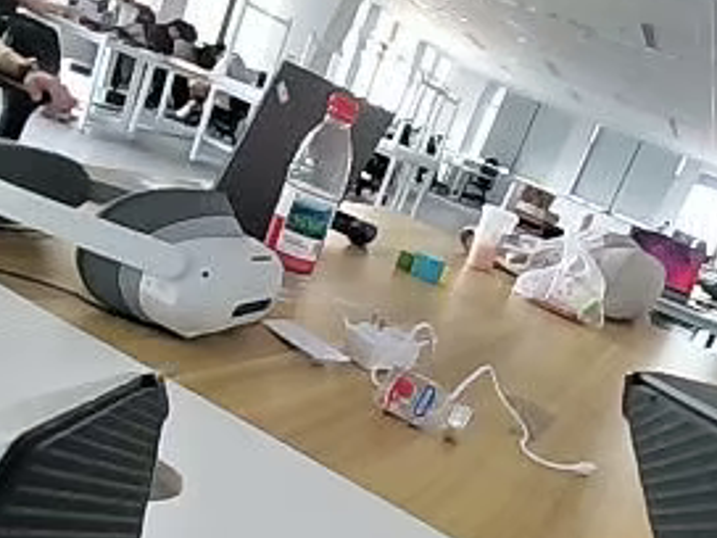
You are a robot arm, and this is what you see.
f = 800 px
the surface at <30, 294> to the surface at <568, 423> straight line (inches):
21.2
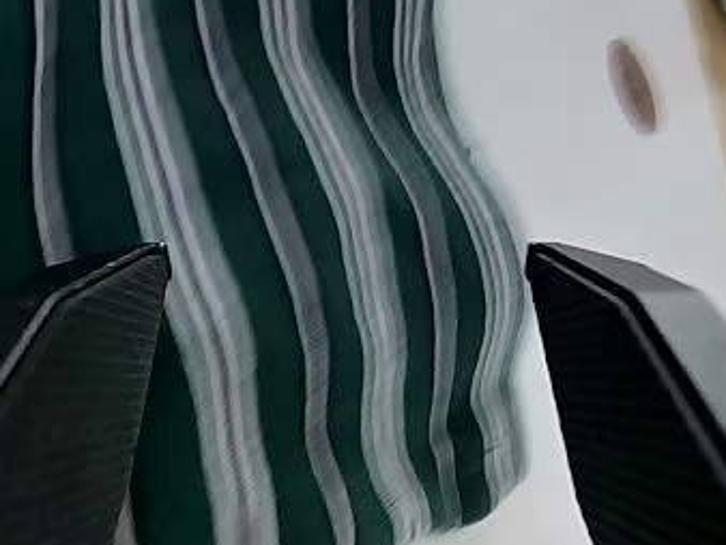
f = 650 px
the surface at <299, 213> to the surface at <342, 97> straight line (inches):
1.4
